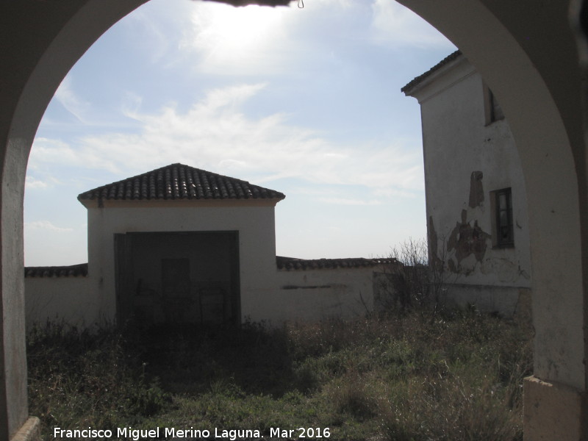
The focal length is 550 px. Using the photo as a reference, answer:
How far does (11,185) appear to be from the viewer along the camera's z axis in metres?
2.93

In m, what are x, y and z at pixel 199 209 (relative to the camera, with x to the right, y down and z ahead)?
(-2.31, -0.28, 13.48)

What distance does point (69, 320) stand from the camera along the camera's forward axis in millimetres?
12258

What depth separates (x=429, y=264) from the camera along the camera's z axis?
50.0ft

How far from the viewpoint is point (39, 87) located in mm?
3068

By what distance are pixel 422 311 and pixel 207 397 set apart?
5241mm

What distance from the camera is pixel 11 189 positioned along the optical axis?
2.94 meters

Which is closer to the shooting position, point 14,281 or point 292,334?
point 14,281

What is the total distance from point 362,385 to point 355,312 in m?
7.05

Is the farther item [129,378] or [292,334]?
[292,334]

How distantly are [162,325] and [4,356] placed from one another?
12.6 m

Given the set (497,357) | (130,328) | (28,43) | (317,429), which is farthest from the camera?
(130,328)

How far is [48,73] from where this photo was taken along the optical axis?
3.12m

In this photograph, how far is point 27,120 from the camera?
3.05 metres

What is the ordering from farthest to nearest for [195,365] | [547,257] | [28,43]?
[195,365]
[547,257]
[28,43]

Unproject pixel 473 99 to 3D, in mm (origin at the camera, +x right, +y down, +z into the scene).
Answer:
(4463, -3003, 13672)

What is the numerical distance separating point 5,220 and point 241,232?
10721 mm

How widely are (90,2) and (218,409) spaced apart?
490 cm

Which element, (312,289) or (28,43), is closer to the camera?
(28,43)

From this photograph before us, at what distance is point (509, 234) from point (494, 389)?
28.0 ft

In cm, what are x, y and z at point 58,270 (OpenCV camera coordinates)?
(-533, 112, 1245)

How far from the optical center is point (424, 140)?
15992mm

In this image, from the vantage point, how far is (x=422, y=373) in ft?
23.3
